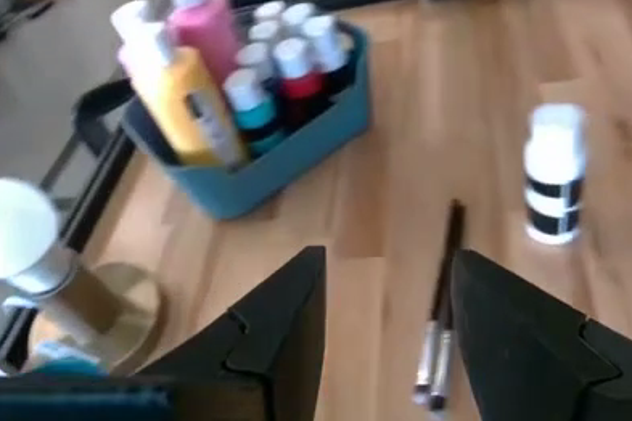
<question>Tapping the yellow bottle @ (x=174, y=87) on its right edge sends it which way, toward the centre or away from the centre of the image?</question>
<answer>Away from the centre</answer>
<question>Say someone nudges the pink bottle @ (x=200, y=20) straight toward the middle of the picture. Would it slide left or right?</question>
<answer>Right</answer>
<question>Hit the yellow bottle @ (x=174, y=87) sideways toward the nearest side edge of the frame. Which way is that, left or right?</question>
<answer>Left</answer>
